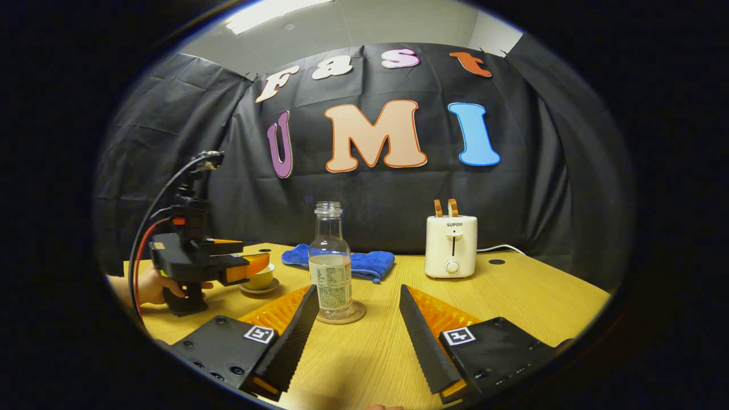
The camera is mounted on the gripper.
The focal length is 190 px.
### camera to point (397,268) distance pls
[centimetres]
56.1 centimetres

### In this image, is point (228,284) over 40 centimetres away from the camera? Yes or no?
no

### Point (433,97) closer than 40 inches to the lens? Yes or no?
yes

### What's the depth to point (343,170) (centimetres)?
73.9 centimetres

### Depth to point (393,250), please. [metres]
0.715 metres

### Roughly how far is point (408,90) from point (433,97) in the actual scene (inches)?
4.8 inches

